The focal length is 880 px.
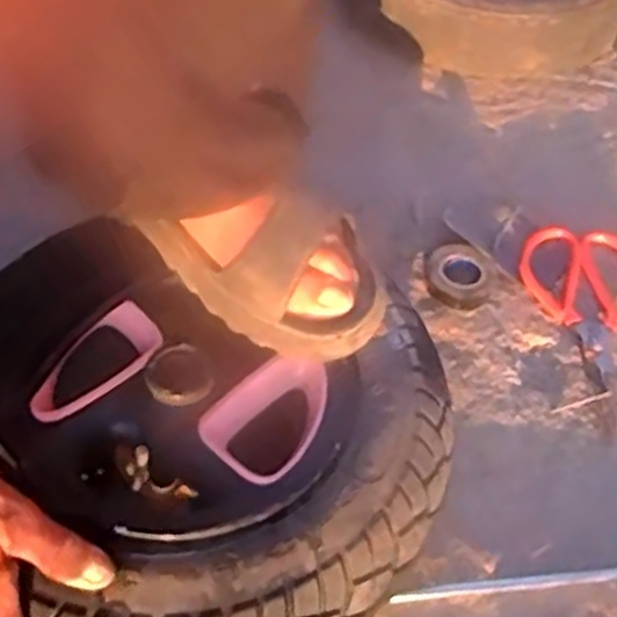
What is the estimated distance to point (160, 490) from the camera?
0.59 metres

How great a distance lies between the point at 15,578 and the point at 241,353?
20.7 centimetres

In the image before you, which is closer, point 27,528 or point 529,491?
point 27,528

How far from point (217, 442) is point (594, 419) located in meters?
0.29

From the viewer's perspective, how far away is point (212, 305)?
0.58 m

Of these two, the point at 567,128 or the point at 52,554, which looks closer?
the point at 52,554

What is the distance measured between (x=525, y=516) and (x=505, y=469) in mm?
39

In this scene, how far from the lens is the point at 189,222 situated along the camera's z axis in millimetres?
581

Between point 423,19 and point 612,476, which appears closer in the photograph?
point 612,476

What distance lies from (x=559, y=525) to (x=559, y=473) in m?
0.04

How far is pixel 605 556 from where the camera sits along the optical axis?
59.3 cm

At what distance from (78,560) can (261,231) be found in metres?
0.23

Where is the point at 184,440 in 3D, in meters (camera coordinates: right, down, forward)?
(-0.082, 0.087, 0.586)

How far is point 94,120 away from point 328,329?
0.645 ft

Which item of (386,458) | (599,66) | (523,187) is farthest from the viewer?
(599,66)

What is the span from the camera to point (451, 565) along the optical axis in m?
0.59

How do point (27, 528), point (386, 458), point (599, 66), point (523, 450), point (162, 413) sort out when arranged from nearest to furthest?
point (27, 528) → point (386, 458) → point (162, 413) → point (523, 450) → point (599, 66)

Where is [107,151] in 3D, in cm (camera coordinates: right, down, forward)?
(-12.5, -9.7, 54.1)

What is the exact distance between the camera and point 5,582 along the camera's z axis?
0.44 m

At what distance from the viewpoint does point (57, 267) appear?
0.62 metres

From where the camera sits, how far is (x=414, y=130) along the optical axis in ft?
2.91

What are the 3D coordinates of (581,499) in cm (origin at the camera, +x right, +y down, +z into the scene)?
(18.9, 13.2, 62.6)

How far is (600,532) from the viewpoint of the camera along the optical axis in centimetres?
60.7
